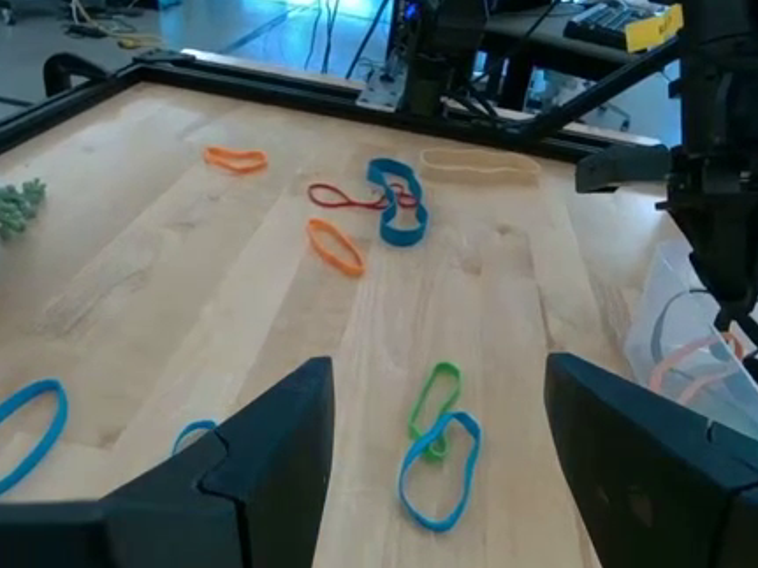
State which way the strip must move sideways for it to be horizontally centred in the photo.
right
Should the gripper go down or up in the frame to widen its gap from the strip?
up
Assess: does a 39cm forward motion of the gripper leave the fingertips short of the strip? Return a boolean.
false
